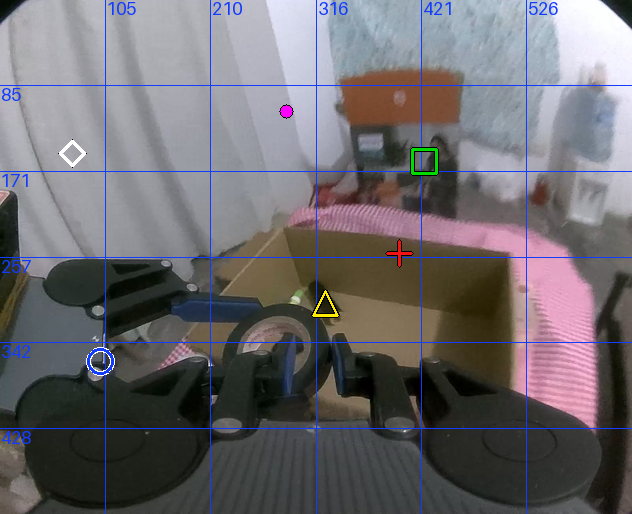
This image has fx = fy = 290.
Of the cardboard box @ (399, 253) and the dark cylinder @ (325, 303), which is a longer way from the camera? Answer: the dark cylinder
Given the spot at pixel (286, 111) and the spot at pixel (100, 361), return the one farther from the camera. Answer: the spot at pixel (286, 111)
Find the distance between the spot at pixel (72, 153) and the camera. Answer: approximately 28.8 in
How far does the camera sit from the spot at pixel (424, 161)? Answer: approximately 41.2 in
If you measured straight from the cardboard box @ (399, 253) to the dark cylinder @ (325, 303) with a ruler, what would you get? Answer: approximately 5.1 in
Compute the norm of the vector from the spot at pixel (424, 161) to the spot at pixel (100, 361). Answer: approximately 46.3 in
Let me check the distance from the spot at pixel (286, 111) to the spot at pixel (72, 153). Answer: approximately 38.3 in
